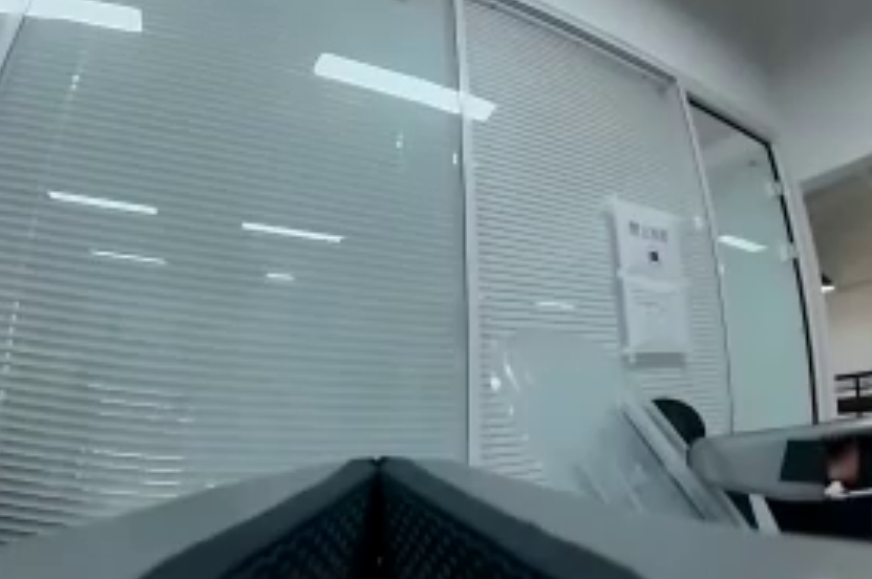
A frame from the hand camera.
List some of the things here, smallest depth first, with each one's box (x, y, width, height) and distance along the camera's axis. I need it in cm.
1. ceiling light: [315, 53, 179, 70]; 113.1 cm
2. white paper notice: [620, 277, 69, 79]; 134.7 cm
3. white paper notice: [608, 198, 75, 85]; 143.5 cm

